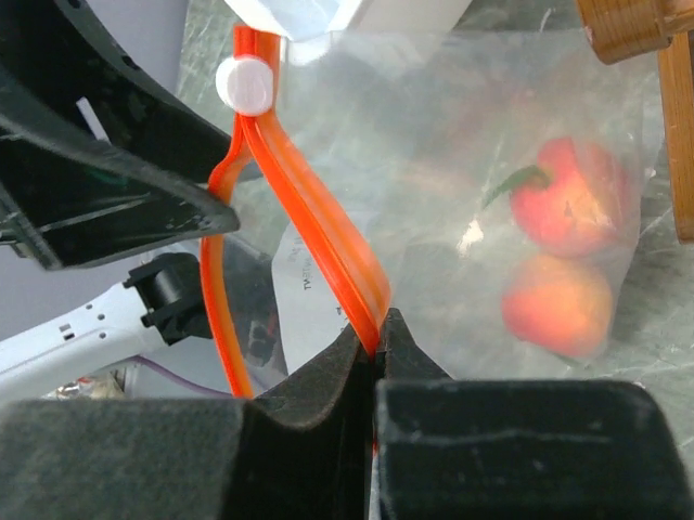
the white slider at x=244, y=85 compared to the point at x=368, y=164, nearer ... The white slider at x=244, y=85
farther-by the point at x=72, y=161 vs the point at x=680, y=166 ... 4.0 cm
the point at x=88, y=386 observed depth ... 82.8 cm
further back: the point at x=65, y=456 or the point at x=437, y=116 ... The point at x=437, y=116
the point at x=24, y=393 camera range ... 44.0 cm
